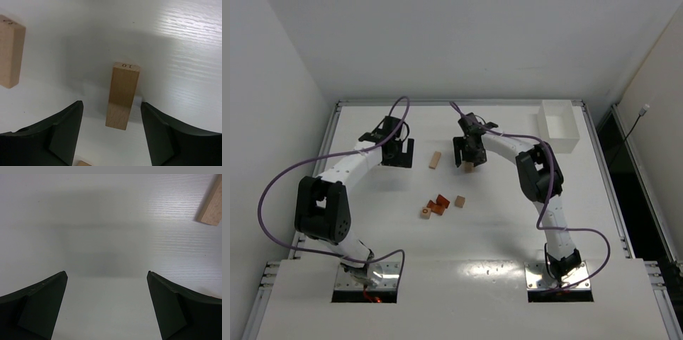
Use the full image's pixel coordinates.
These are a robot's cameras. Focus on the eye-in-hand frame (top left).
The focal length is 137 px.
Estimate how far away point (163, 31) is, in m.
0.113
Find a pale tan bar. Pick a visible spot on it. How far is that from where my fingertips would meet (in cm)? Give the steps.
Where the fingertips would meet: pixel (110, 104), depth: about 14.9 cm
Pale tan bar: pixel (123, 97), depth: about 13.5 cm
Ahead = object depth - fingertip depth = 13.5 - 14.9 = -1.4 cm
Right of the fingertips: about 1.2 cm
Down from the fingertips: about -0.9 cm
Distance = sqrt(ahead^2 + right^2 + down^2) = sqrt((-1.4)^2 + 1.2^2 + (-0.9)^2) = 2.1 cm
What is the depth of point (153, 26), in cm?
11.2
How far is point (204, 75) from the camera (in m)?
0.123
